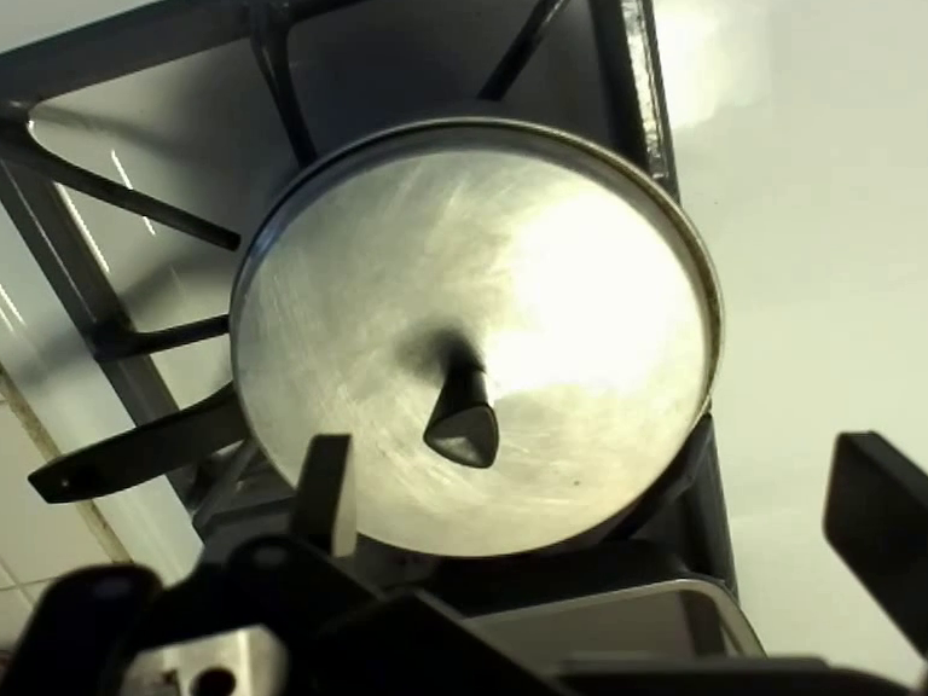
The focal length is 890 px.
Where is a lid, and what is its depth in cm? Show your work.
Pixel: (376, 267)
Edges: (286, 200), (664, 466)
Apparent span = √((664 − 286)² + (466 − 200)²) = 462 px
Physical span ≈ 15.3 cm
Distance = focal length × physical span ÷ apparent span = 890 × 15.3 ÷ 462 = 29.5 cm
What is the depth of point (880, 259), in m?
0.37
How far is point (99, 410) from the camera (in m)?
0.42
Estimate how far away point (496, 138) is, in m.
0.25
